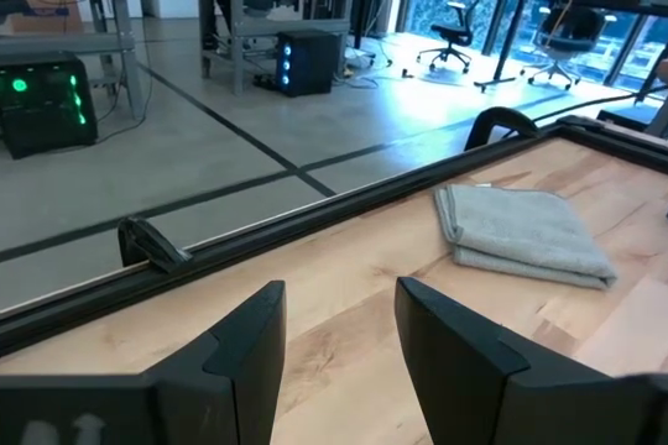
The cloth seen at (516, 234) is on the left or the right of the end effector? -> right
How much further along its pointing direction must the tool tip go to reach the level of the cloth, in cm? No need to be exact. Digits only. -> 28
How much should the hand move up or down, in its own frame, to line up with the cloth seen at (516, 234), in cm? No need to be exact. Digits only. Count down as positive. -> 9
